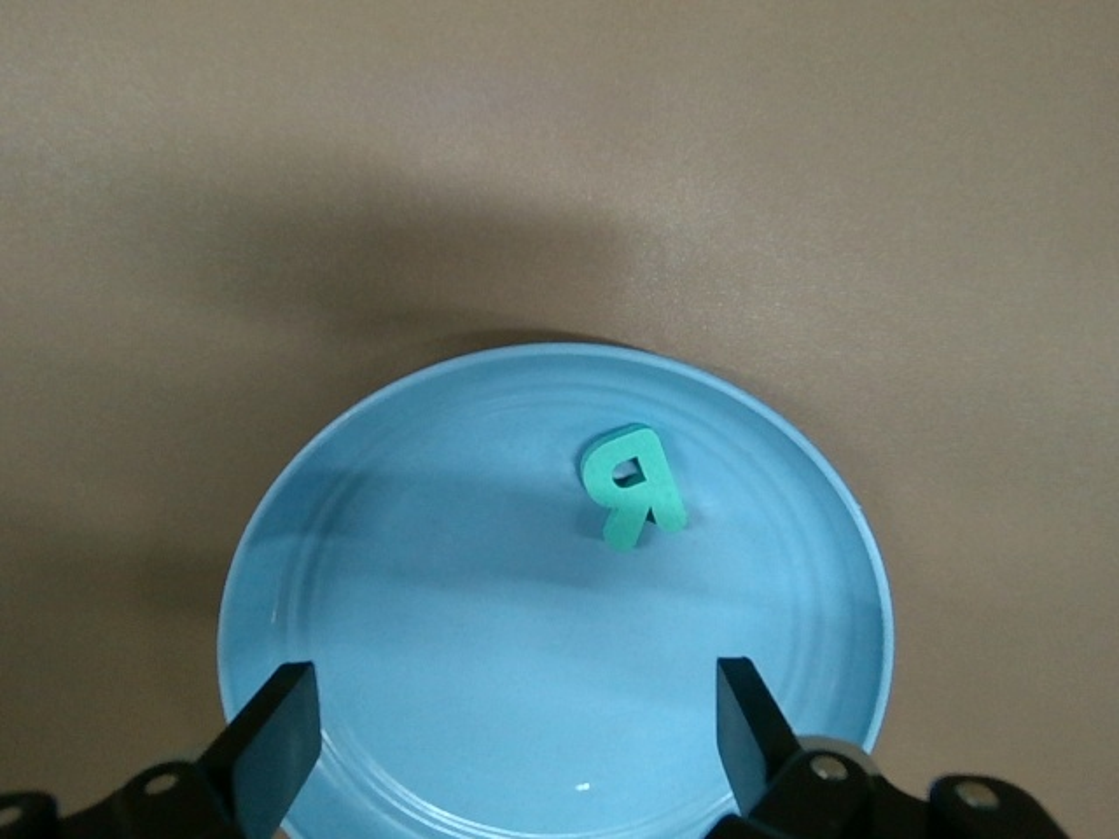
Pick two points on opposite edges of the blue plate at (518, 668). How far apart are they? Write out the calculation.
Real size ≈ 18.7 cm
Opposite edges: (226, 591), (887, 591)
Size in the image = 887 - 226 = 661 px
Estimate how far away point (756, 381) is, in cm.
20.5
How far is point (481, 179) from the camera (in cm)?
19.0
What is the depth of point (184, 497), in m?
0.208
